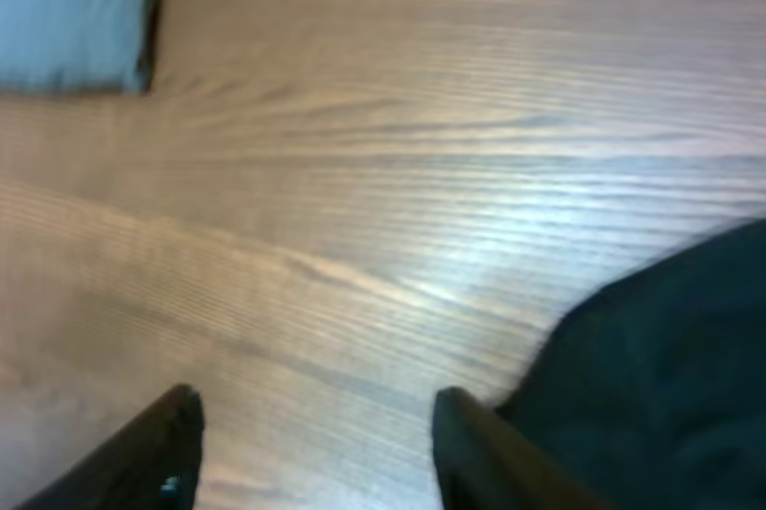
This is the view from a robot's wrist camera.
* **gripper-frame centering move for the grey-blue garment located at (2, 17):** Left by 25.6 cm, up by 5.6 cm
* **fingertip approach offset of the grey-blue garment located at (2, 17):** 36.5 cm
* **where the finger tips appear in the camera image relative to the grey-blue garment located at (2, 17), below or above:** Below
